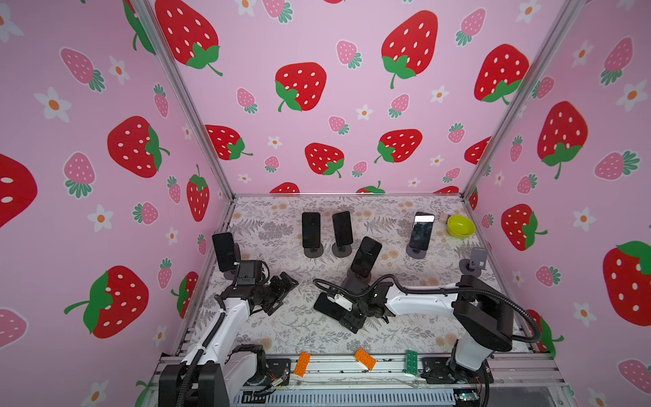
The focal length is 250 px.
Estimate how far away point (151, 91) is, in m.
0.752
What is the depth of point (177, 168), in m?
0.770
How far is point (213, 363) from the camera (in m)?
0.427
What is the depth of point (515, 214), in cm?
92.7
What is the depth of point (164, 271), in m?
0.795
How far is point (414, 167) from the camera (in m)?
1.156
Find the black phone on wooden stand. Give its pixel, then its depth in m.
(363, 261), 1.022 m
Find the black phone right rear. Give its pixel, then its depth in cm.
(422, 224), 95.8 cm
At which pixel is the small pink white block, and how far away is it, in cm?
(443, 217), 112.0 cm
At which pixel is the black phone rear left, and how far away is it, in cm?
(311, 224), 95.5 cm
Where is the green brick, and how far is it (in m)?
(411, 356), 0.768 m
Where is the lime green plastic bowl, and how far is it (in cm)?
(460, 226), 110.4 cm
